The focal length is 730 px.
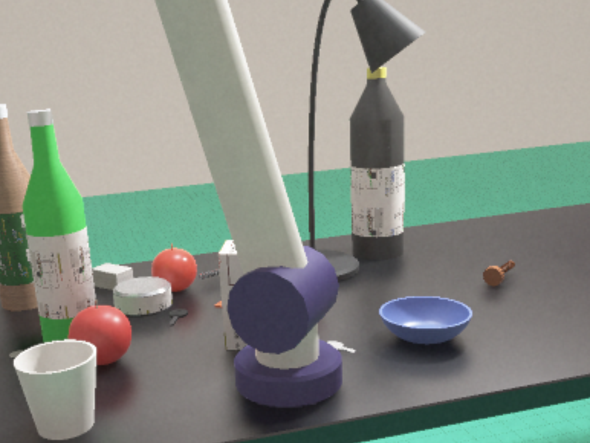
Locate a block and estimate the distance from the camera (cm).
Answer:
[110,275], 113.9 cm

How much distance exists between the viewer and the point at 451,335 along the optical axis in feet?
2.874

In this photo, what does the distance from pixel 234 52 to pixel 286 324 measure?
0.273 metres

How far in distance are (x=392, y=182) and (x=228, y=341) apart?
453mm

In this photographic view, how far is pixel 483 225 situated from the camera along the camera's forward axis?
143.5cm

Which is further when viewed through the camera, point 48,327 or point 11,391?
point 48,327

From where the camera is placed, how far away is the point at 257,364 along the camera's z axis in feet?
2.548

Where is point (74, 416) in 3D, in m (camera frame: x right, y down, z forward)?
(-0.217, 0.192, 0.697)

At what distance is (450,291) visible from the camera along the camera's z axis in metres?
1.082

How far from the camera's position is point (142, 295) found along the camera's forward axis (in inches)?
40.06

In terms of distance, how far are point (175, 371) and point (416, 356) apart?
285 mm

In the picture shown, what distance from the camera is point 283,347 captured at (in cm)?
74.0

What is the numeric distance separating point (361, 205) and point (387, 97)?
0.179m

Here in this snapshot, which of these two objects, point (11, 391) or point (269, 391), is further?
point (11, 391)

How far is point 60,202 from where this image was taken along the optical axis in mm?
890

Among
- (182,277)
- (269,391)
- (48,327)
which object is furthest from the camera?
(182,277)

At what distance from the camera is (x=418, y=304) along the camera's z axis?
3.166 ft

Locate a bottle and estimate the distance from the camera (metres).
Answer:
(376,171), 1.209 metres

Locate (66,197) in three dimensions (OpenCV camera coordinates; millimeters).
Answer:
(-284, -30, 896)

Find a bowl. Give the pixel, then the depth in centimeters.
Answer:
(425,316), 95.8 centimeters
